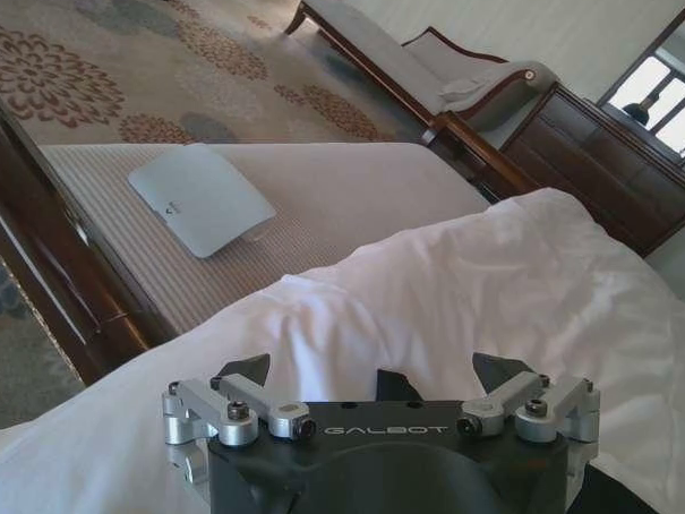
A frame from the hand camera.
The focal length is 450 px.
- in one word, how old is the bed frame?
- unknown
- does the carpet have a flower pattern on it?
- yes, it has big round flower shapes on it.
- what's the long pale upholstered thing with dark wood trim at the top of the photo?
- it's a chaise-style couch.
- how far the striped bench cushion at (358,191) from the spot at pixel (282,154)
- about 0.21 m
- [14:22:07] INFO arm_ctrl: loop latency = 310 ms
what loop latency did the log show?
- 310 ms
